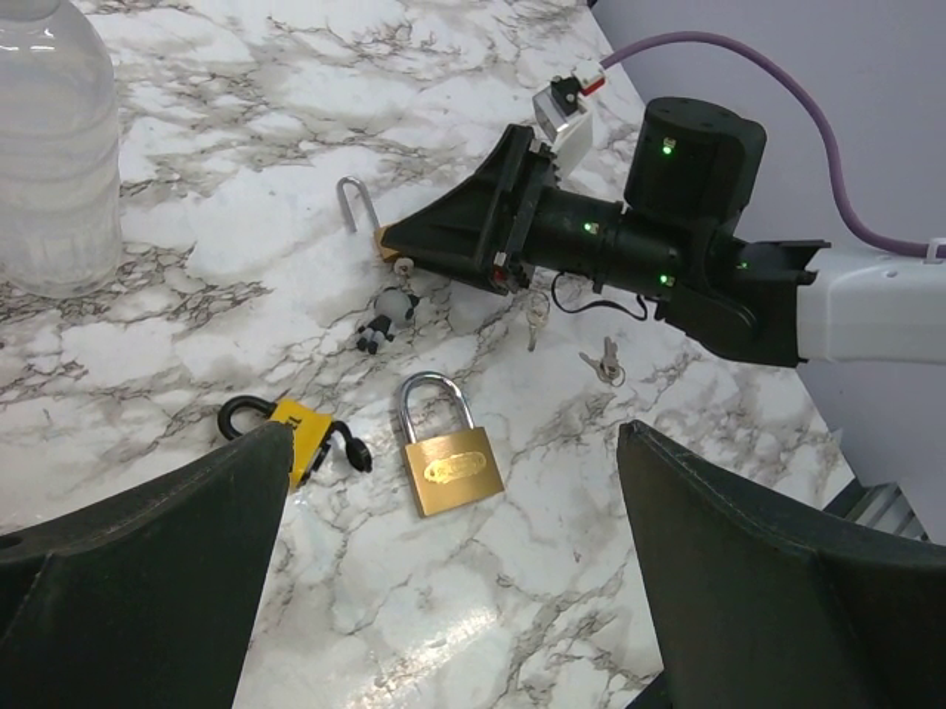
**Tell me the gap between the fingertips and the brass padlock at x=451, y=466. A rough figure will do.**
261 millimetres.

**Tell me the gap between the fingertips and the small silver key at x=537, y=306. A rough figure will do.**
382 millimetres.

